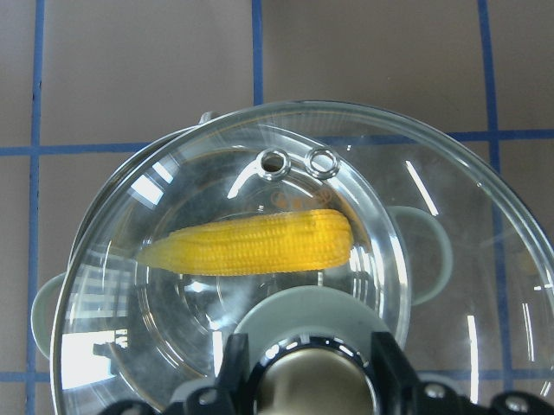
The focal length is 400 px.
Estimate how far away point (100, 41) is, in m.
0.429
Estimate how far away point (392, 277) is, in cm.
26.0
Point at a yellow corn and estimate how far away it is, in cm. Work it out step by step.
Pixel: (308, 239)
Edge pixels: (242, 218), (247, 273)
Size in pixels = √((247 - 242)² + (273 - 218)²) = 55 px
Real size ≈ 3.6 cm
Distance from the camera = focal length × real size / size in pixels = 400 × 3.6 / 55 = 26.2 cm
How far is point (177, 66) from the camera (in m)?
0.423
